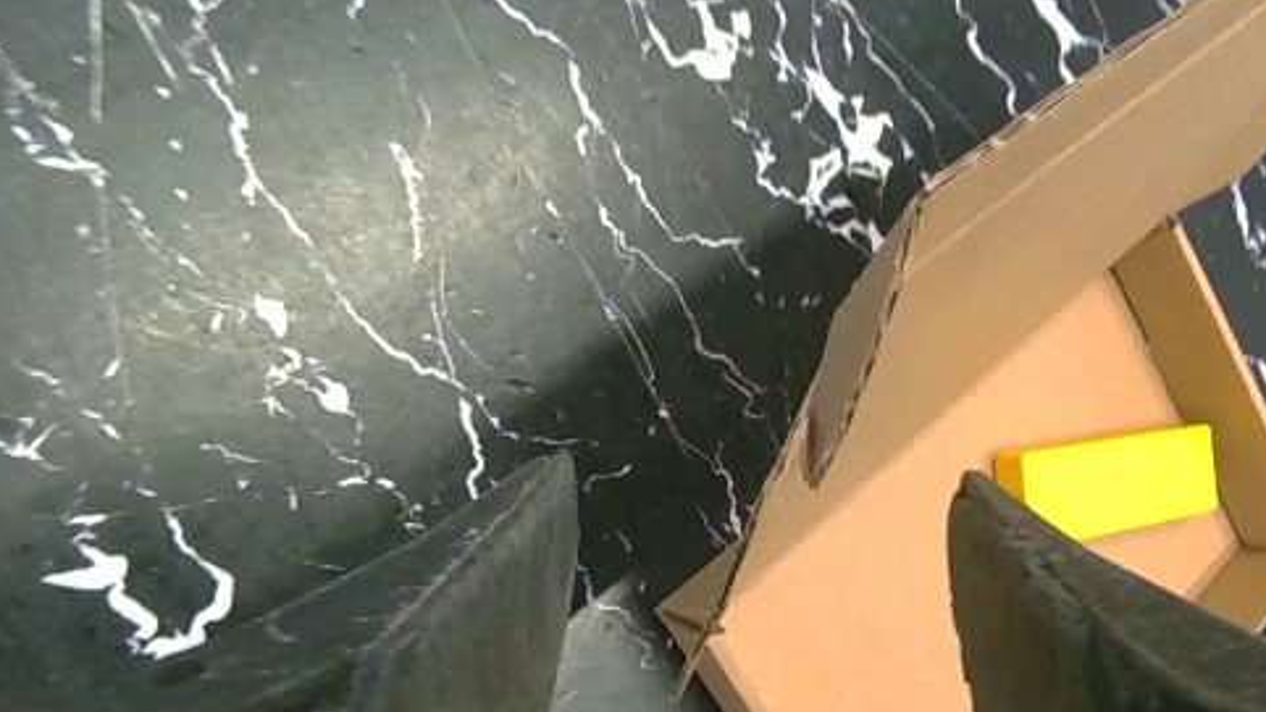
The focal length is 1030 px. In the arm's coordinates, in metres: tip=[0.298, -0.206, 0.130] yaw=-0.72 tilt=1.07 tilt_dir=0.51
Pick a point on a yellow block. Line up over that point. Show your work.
Yellow block: pixel (1099, 487)
Spot straight below the gripper: (510, 481)
Gap right in the picture ≈ 0.183 m
Gap up in the picture ≈ -0.001 m
Picture right, in the arm's axes = (cos(yaw), sin(yaw)) = (cos(-0.72), sin(-0.72)) = (0.752, -0.659)
Picture up, in the arm's axes = (-sin(yaw), cos(yaw)) = (0.659, 0.752)
Move = gap right × picture right + gap up × picture up = 0.183 × (0.752, -0.659) + (-0.001) × (0.659, 0.752) = (0.137, -0.121) m
Target = tip + move = (0.298, -0.206) + (0.137, -0.121) = (0.435, -0.327) m
Distance to move = √(0.137² + (-0.121)²) = 0.183 m
Already lined up (within 0.02 m)? 0.183 ≥ 0.02, so no
